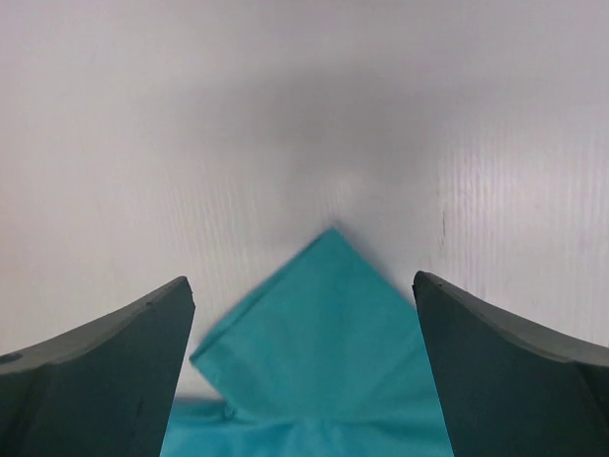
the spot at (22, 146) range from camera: 28.5 cm
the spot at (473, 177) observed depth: 21.6 cm
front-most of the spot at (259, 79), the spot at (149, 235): The spot at (259, 79)
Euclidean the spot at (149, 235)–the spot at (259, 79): 13.2 cm
